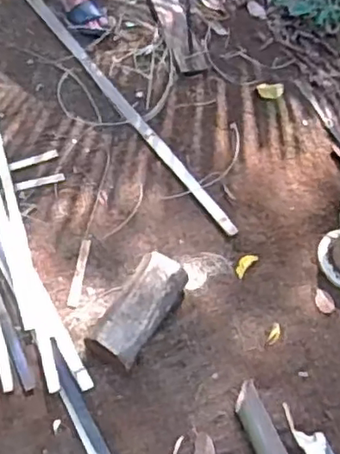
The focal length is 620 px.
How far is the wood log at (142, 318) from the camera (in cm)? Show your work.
Edge pixels: (176, 260), (102, 361)
Real span ≈ 31.8 cm
Span in the image = √((176 − 102)² + (361 − 260)²) = 125 px
Distance from the camera = focal length × real span / span in the image = 620 × 31.8 / 125 = 157.7 cm
